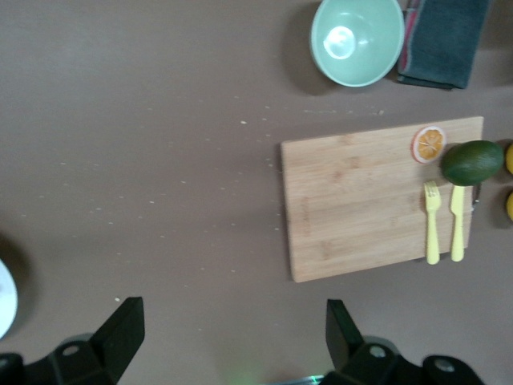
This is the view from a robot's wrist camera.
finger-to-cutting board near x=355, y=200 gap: 369 millimeters.
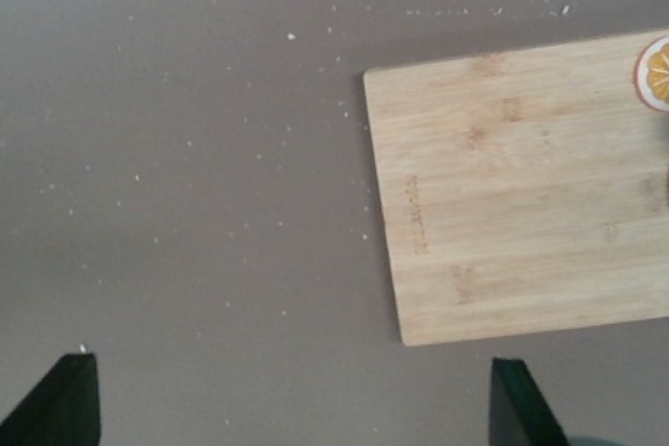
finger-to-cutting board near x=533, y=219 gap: 401 millimeters.
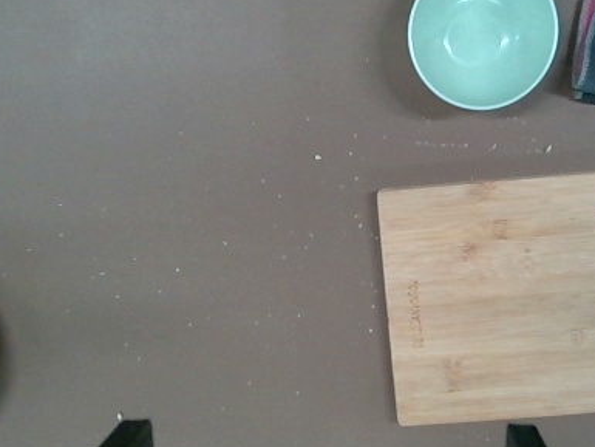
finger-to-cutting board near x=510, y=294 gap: 419 millimeters.
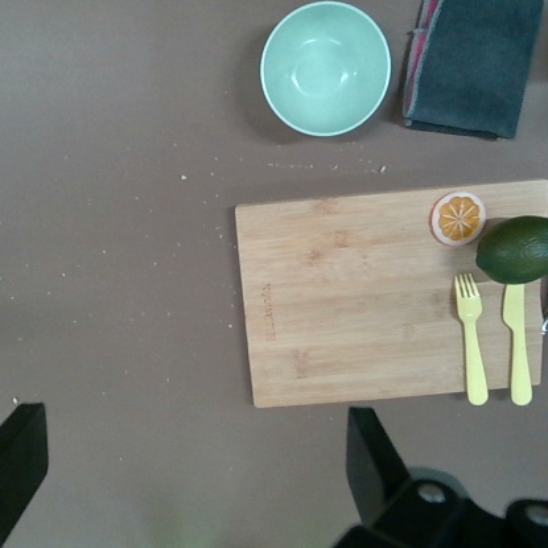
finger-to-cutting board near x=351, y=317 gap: 421 millimeters.
